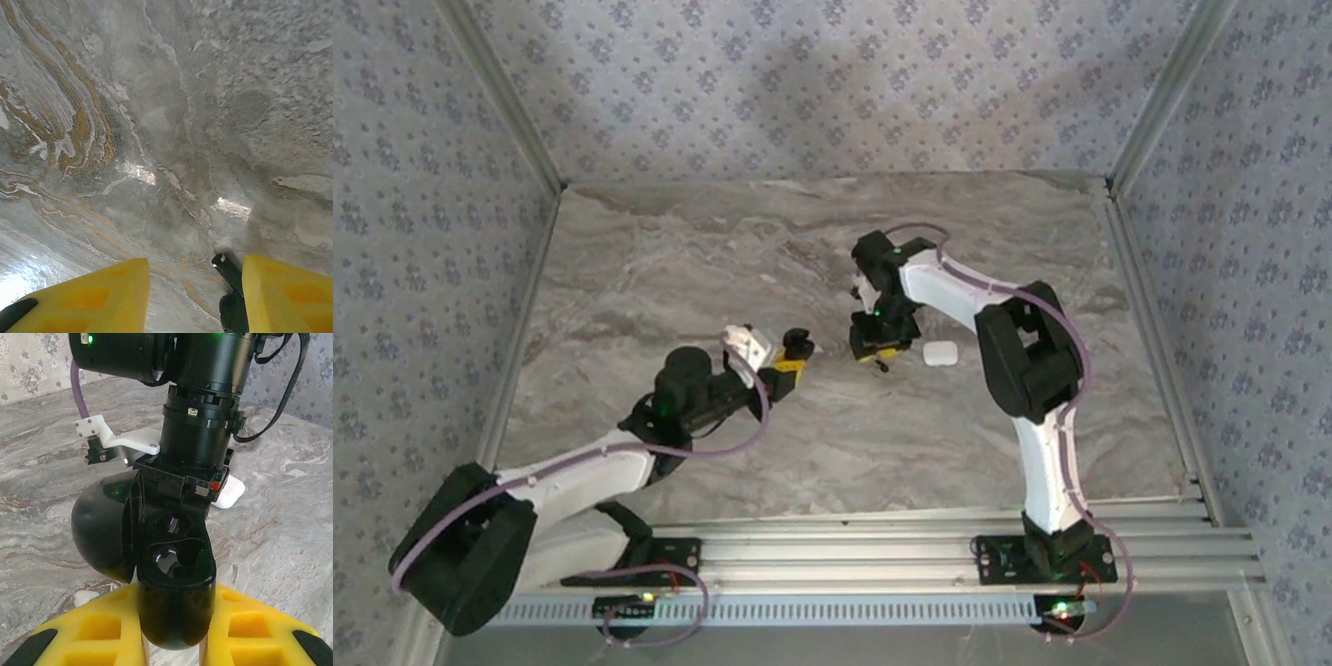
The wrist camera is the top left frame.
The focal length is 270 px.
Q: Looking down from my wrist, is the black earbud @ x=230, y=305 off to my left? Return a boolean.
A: false
